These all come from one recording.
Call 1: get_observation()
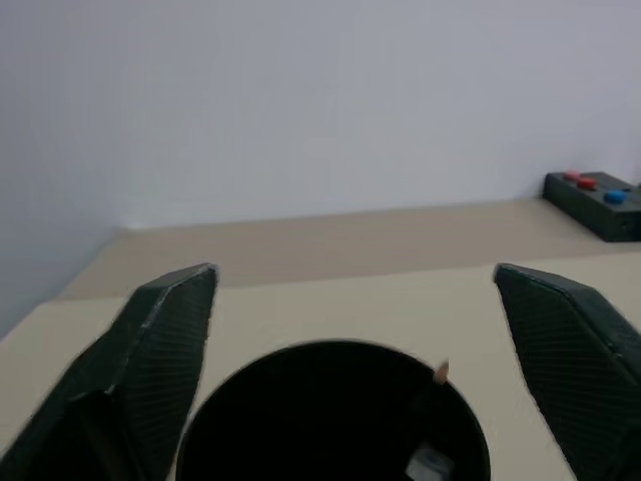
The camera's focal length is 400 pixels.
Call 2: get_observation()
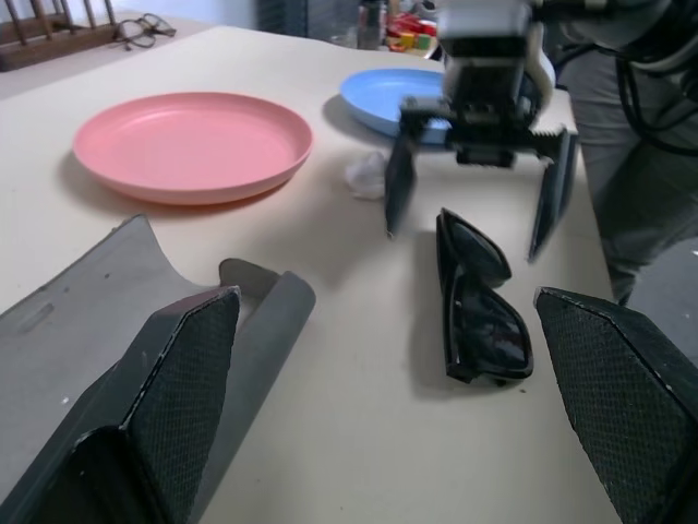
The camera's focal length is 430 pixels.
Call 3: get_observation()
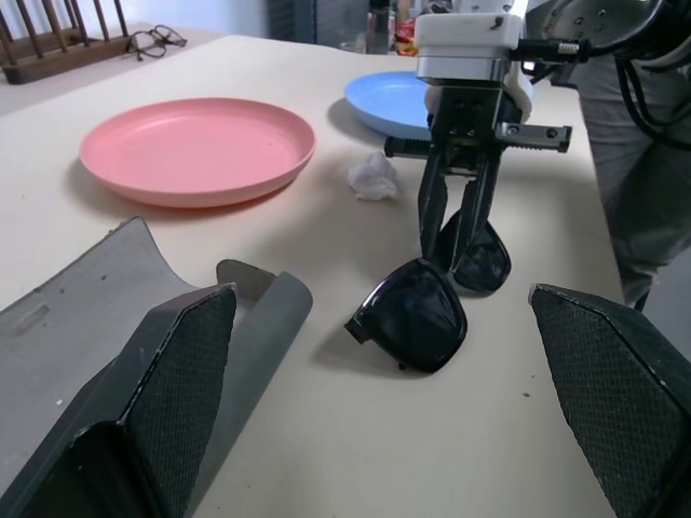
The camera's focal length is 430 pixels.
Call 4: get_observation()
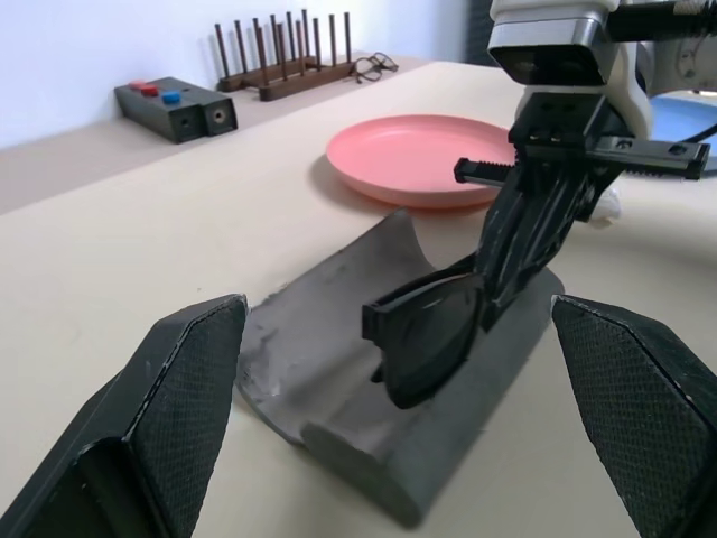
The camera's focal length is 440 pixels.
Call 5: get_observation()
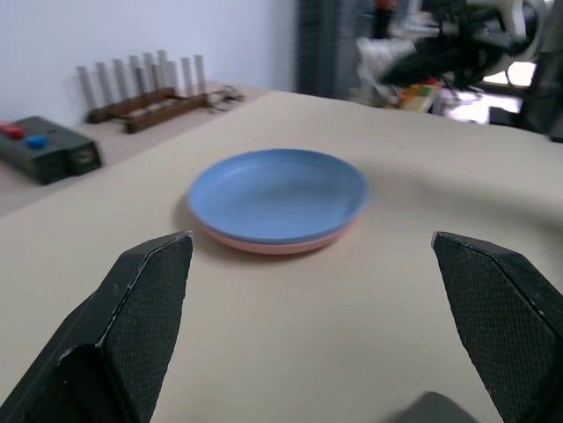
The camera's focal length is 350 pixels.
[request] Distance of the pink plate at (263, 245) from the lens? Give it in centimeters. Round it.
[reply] ~30 cm
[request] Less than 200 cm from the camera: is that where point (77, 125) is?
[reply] yes
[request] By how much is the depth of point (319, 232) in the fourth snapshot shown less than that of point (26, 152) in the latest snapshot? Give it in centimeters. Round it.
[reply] 10 cm
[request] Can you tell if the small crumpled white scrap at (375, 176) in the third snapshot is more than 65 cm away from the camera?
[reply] no
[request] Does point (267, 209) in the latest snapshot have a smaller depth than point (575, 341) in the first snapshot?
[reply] no
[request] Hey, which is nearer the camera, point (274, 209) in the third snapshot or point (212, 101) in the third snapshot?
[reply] point (274, 209) in the third snapshot
